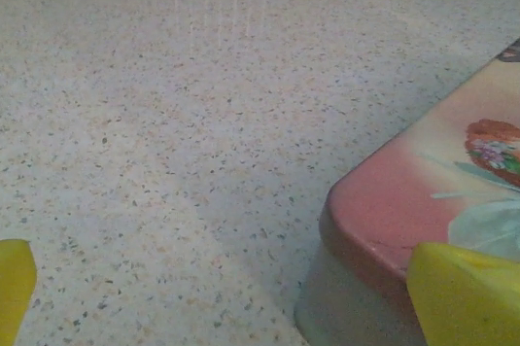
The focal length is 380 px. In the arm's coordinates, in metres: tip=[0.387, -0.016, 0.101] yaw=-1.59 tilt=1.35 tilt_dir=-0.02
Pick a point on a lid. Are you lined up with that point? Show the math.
Lid: pixel (445, 182)
Going straight down, the gripper lands: below the picture
Gap right in the picture ≈ 0.073 m
Gap up in the picture ≈ 0.032 m
Picture right, in the arm's axes = (cos(yaw), sin(yaw)) = (cos(-1.59), sin(-1.59)) = (-0.019, -1.000)
Picture up, in the arm's axes = (-sin(yaw), cos(yaw)) = (1.000, -0.019)
Move = gap right × picture right + gap up × picture up = 0.073 × (-0.019, -1.000) + 0.032 × (1.000, -0.019) = (0.031, -0.074) m
Goal = tip + move = (0.387, -0.016) + (0.031, -0.074) = (0.418, -0.090) m
Distance to move = √(0.031² + (-0.074)²) = 0.080 m
Lined up (within 0.02 m)? 0.080 ≥ 0.02, so no
